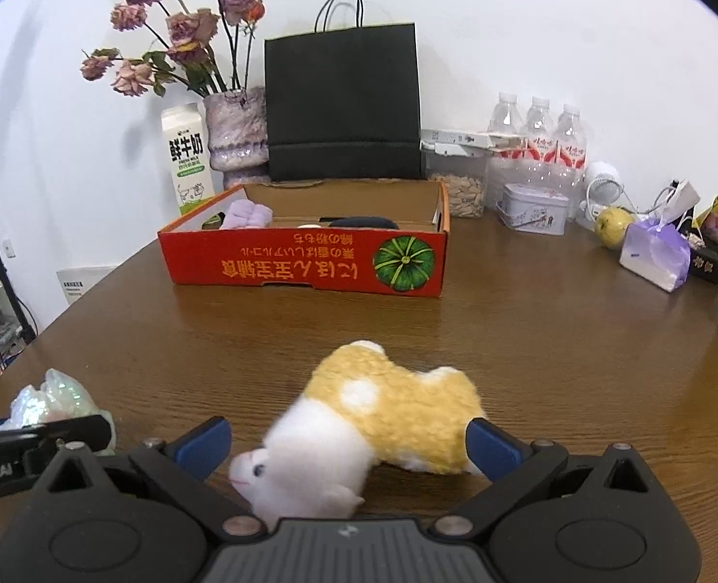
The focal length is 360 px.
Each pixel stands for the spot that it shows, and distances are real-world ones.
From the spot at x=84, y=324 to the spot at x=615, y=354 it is 58.4 cm.
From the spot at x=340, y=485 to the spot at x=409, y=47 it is 55.1 cm.
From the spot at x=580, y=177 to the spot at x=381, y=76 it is 38.7 cm.
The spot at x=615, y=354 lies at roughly 26.9 cm from the camera.
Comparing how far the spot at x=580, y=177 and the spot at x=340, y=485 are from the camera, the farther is the spot at x=580, y=177.
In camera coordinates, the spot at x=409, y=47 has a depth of 44.4 cm.
